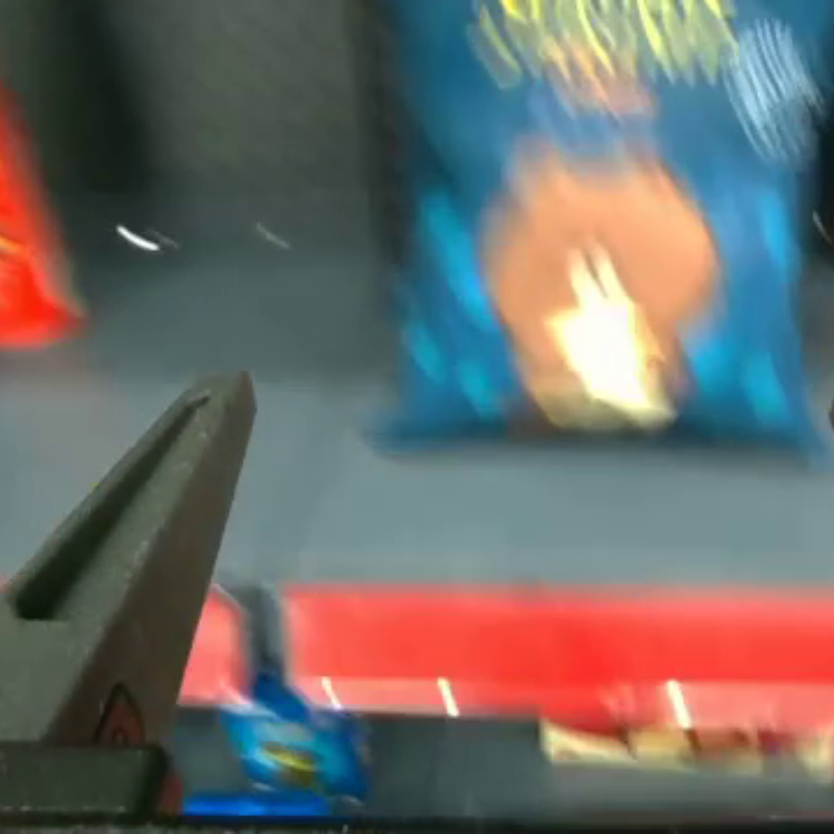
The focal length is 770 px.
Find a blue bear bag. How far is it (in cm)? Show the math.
Location: (619, 114)
Opposite edges: (415, 222), (805, 222)
Apparent size = 805 − 415 = 390 px
Real size ≈ 15.6 cm
Distance = focal length × real size ÷ apparent size = 770 × 15.6 ÷ 390 = 30.8 cm
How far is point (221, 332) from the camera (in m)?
0.45
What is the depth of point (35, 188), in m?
0.50
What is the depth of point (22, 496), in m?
0.33
